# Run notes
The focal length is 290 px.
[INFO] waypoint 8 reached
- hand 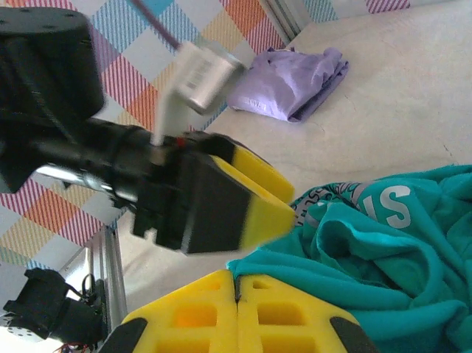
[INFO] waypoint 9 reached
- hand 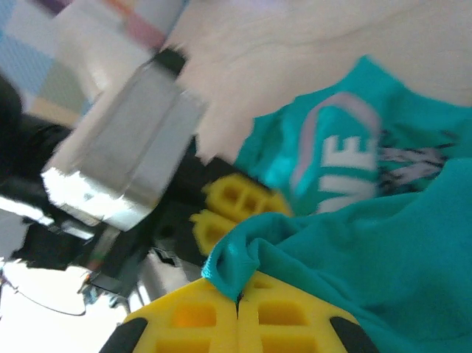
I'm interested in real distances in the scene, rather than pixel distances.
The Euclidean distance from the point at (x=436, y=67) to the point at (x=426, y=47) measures 0.9 in.
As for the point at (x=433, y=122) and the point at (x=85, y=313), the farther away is the point at (x=85, y=313).
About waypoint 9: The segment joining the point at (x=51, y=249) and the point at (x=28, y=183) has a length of 12.7 in.
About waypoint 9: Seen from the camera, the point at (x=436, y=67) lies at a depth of 9.2 in.
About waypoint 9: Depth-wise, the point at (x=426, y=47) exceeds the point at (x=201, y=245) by 4.4 in.
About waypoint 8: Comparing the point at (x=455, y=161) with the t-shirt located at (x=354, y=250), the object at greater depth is the point at (x=455, y=161).
